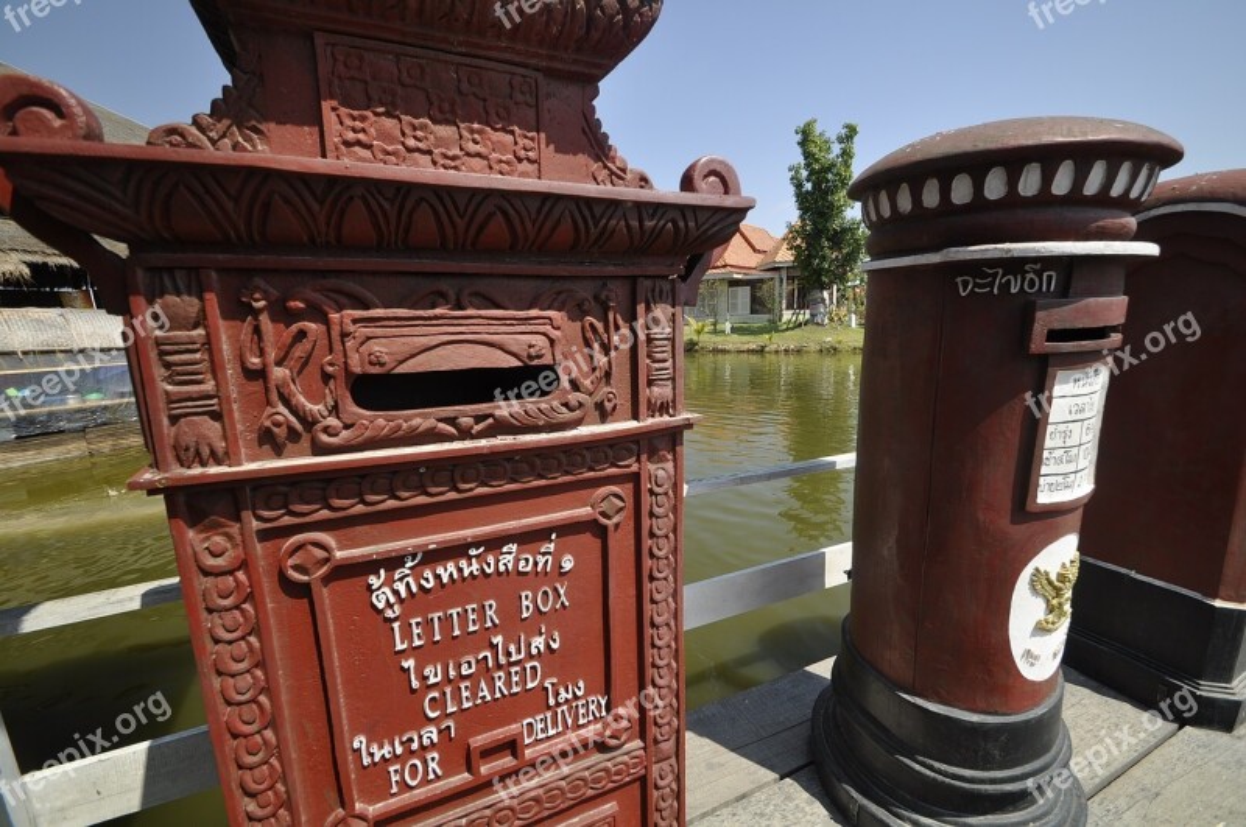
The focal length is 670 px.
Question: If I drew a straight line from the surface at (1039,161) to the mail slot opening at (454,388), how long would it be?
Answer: 709 millimeters

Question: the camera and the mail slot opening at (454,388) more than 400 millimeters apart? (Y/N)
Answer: Y

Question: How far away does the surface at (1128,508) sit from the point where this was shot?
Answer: 1006 millimeters

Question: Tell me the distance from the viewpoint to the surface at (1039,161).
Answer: 711 millimeters

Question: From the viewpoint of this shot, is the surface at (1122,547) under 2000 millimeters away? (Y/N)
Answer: Y

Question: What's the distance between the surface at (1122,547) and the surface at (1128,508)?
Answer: 61 millimeters

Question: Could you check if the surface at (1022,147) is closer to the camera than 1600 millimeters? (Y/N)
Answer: Y

